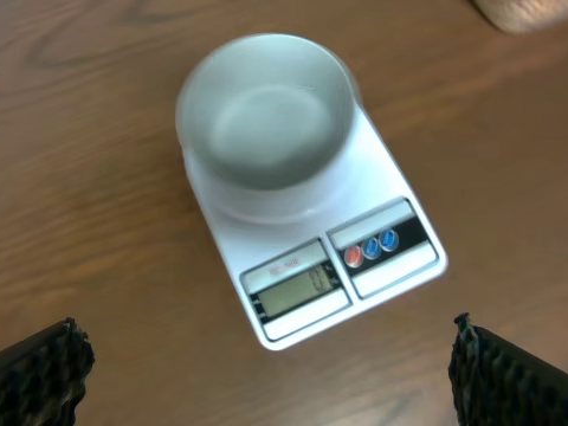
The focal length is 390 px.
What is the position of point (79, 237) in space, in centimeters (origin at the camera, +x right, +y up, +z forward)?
(-17.7, -2.1, 32.6)

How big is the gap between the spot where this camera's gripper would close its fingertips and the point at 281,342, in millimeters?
192

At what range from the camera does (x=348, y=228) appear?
0.955ft

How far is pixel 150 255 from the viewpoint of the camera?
317 mm

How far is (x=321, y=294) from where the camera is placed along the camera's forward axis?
283 millimetres

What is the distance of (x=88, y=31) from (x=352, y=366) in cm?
40.9

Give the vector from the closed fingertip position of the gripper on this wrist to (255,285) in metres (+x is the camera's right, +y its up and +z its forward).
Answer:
(-0.018, -0.020, 0.189)

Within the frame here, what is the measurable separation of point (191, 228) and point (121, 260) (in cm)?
6.4

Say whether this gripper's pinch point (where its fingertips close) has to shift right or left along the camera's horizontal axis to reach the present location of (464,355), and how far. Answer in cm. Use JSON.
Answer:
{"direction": "right", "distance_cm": 4.7}

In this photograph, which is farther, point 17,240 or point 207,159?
point 17,240

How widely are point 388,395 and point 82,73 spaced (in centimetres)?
39.9

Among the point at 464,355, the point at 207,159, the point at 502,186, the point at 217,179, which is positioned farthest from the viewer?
the point at 502,186

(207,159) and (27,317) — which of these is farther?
(27,317)

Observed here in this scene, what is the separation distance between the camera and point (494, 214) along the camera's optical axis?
30.8 cm

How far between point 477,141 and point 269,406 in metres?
0.27

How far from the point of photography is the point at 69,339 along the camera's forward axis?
0.09 metres

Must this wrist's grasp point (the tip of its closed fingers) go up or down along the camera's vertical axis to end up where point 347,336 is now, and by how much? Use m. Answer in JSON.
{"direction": "down", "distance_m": 0.059}

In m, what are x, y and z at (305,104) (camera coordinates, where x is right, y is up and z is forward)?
(0.017, 0.084, 0.300)

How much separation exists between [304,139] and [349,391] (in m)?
0.19

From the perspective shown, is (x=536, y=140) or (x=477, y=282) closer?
(x=477, y=282)

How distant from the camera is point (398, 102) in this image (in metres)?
0.34

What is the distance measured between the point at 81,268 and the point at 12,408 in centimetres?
27.8

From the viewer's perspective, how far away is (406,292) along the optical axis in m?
0.30

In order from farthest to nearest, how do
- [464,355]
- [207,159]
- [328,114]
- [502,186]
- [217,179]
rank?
[502,186]
[328,114]
[207,159]
[217,179]
[464,355]

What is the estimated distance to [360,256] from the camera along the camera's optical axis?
0.29 meters

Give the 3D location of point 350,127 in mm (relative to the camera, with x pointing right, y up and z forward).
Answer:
(42, 55, 247)

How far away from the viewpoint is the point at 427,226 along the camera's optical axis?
29.1cm
